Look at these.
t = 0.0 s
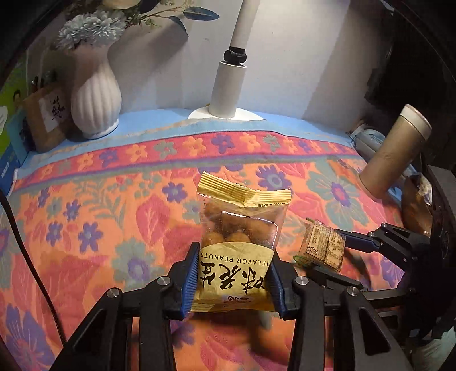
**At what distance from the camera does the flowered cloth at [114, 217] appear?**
The flowered cloth at [114, 217] appears at a camera distance of 14.3 cm.

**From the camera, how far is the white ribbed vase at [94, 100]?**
In this image, the depth of the white ribbed vase at [94, 100] is roughly 16.7 cm.

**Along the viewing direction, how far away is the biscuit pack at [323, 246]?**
The depth at the biscuit pack at [323, 246] is 14.6 cm.

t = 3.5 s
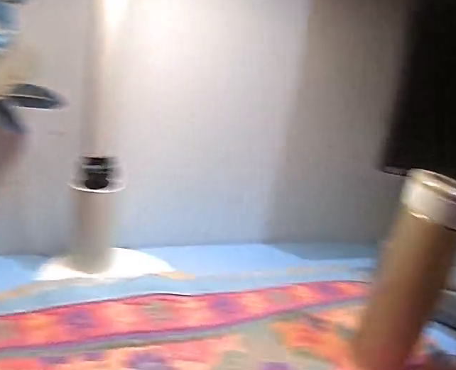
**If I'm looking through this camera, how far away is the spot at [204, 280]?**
Relative to the camera, the spot at [204, 280] sits at a depth of 47.4 cm.

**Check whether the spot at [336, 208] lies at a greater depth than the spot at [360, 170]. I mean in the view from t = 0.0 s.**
No

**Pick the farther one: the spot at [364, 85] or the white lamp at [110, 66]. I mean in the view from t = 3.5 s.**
Depth comparison of the spot at [364, 85] and the white lamp at [110, 66]: the farther is the spot at [364, 85].

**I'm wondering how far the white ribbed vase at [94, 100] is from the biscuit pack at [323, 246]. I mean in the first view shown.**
A string stretched from the biscuit pack at [323, 246] to the white ribbed vase at [94, 100] would measure 34.7 cm.

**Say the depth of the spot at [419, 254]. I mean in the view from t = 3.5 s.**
The spot at [419, 254] sits 35.6 cm from the camera.

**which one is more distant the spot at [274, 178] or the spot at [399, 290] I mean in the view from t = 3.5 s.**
Comparing the spot at [399, 290] and the spot at [274, 178], the more distant object is the spot at [274, 178].

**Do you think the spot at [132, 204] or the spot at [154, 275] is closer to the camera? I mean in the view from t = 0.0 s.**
Of the two, the spot at [132, 204] and the spot at [154, 275], the one nearest the camera is the spot at [154, 275].

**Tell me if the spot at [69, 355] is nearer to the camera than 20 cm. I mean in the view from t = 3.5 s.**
No

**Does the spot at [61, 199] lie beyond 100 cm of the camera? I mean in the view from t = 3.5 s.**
No

